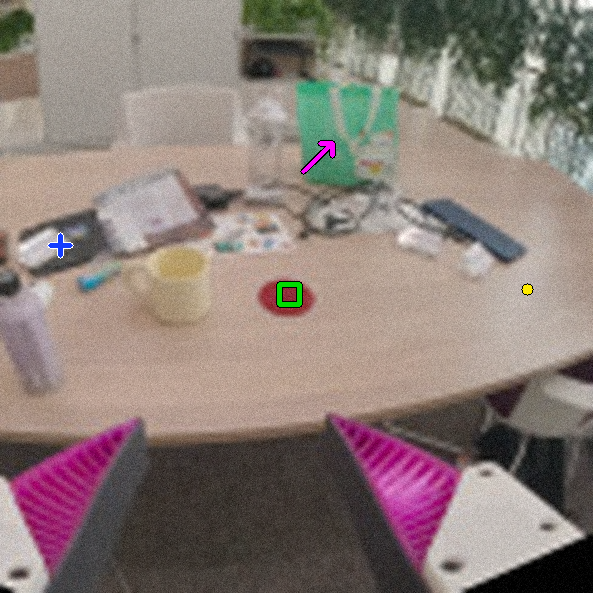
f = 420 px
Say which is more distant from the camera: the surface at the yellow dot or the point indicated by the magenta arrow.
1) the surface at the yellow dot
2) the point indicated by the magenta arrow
2)
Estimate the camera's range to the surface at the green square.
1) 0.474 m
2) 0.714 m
2)
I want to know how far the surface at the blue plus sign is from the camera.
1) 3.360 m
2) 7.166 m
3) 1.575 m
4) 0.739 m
4)
